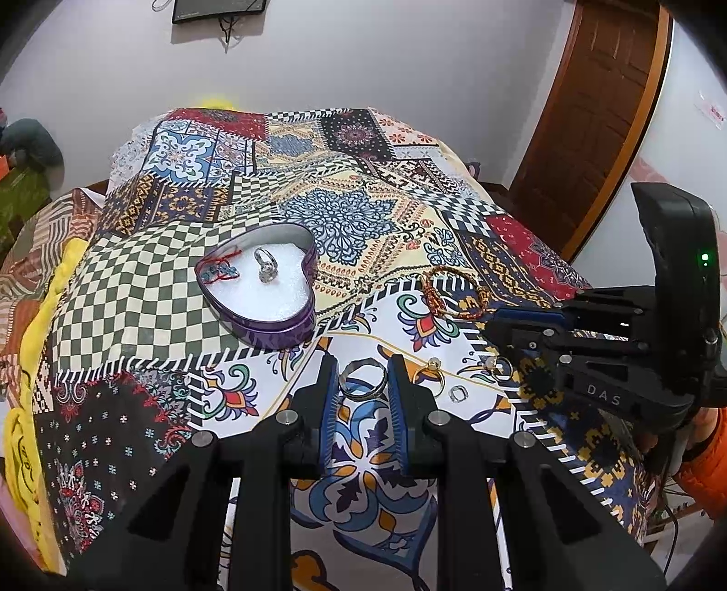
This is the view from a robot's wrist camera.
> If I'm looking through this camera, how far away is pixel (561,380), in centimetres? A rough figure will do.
~11 cm
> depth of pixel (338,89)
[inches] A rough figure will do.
~43 in
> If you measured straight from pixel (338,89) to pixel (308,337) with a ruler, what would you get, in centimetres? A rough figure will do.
~137 cm
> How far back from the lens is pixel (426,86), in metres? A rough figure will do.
~1.20 m
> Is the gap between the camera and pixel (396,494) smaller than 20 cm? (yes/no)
Yes
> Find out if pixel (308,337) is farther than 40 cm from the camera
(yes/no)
No
